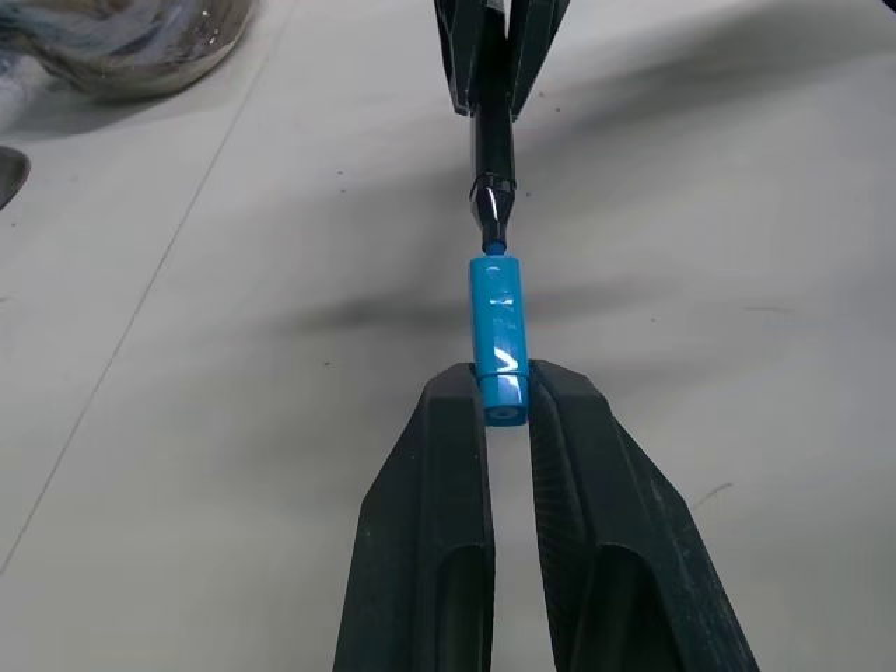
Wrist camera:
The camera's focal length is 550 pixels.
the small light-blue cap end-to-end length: 0.035 m
